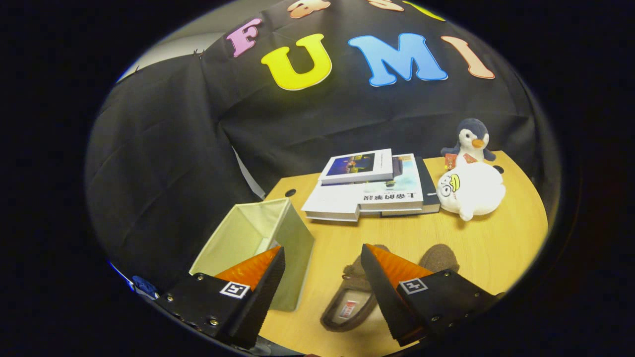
Find the distance between the pale green fabric storage box at x=292, y=248 and the camera. (Unit: cm) -> 30.5 centimetres
What is the depth value of the spot at x=439, y=218 (cm)? -> 31.4 centimetres
Work out how far the spot at x=399, y=232 is from the camera's viewpoint. (Unit: cm) -> 33.7 centimetres
What distance separates the spot at x=347, y=209 from the camera (cm)? -> 38.2 centimetres
Find the distance between the spot at x=347, y=209 and the pale green fabric storage box at x=292, y=248. (Unit: cm) -> 16.3 centimetres
How far off is the spot at x=253, y=250 from whoever took this picture (cm)? -> 40.7 centimetres
